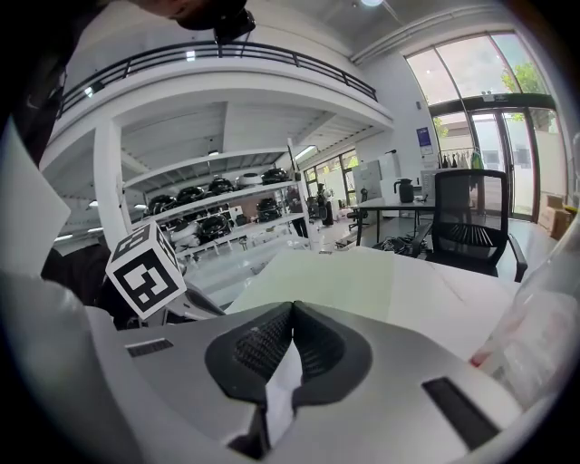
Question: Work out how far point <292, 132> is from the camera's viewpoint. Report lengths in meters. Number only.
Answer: 3.69

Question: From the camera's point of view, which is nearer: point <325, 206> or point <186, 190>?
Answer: point <186, 190>

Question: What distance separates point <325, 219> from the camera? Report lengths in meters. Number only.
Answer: 6.32

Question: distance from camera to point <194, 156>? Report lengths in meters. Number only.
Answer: 3.14

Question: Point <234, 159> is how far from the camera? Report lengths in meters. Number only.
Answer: 1.73

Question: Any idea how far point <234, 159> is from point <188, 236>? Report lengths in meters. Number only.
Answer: 1.23

